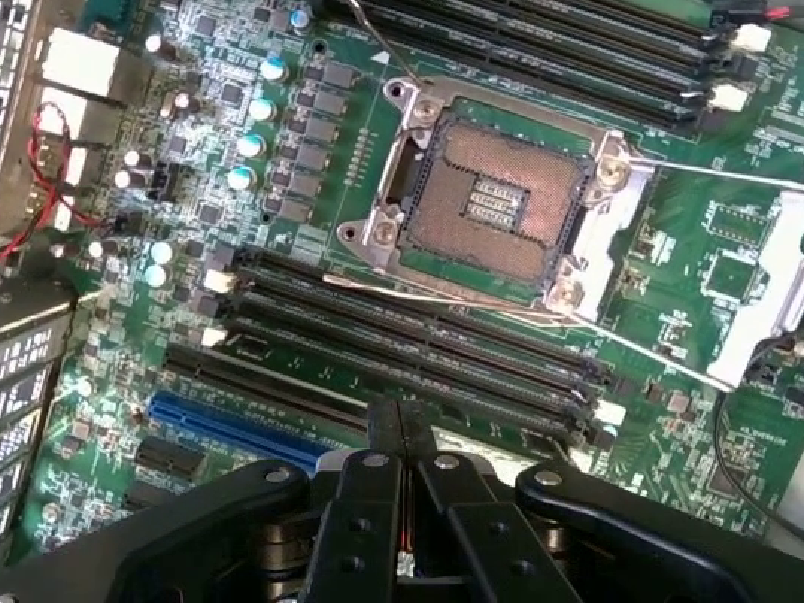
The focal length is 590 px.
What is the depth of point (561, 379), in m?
0.219
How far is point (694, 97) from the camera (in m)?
0.199
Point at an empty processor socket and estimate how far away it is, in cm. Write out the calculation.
Pixel: (495, 200)
Edges: (420, 180), (571, 225)
Size in the image = sqrt((571 - 420)^2 + (225 - 180)^2) = 158 px
True size: about 5.8 cm
Depth = focal length * true size / size in the image = 590 * 5.8 / 158 = 21.7 cm
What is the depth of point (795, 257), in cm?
15.5
